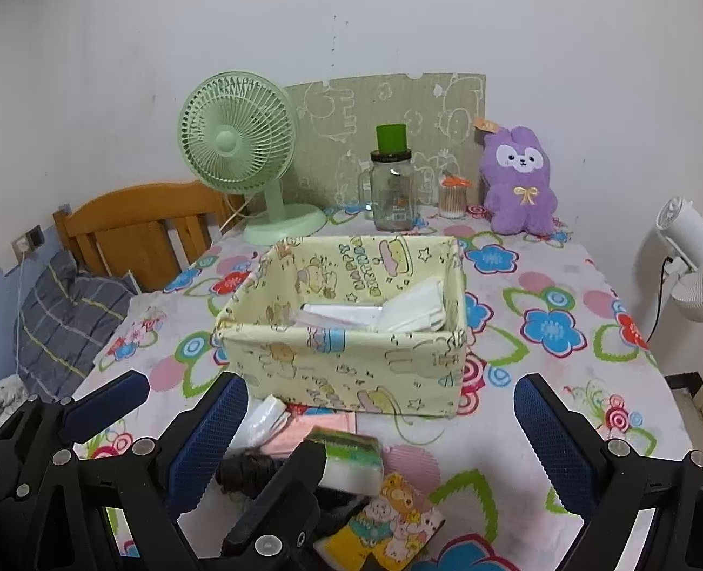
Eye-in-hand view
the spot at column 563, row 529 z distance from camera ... 15.0 centimetres
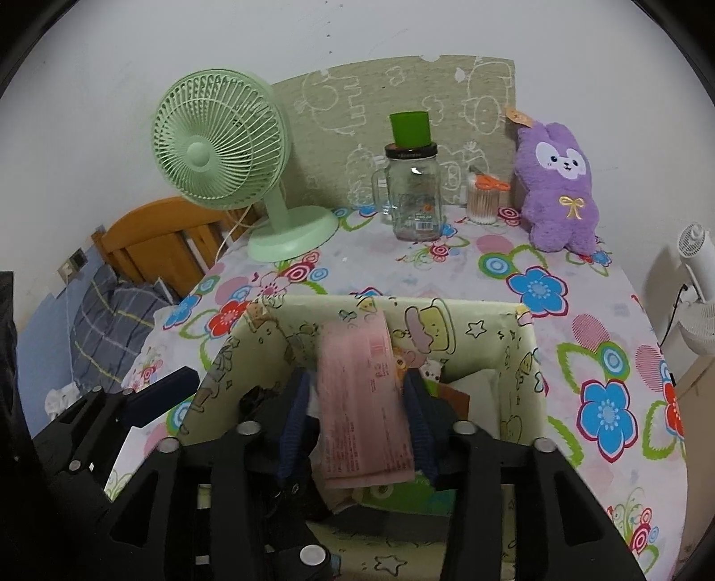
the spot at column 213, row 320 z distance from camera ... 35.2 centimetres
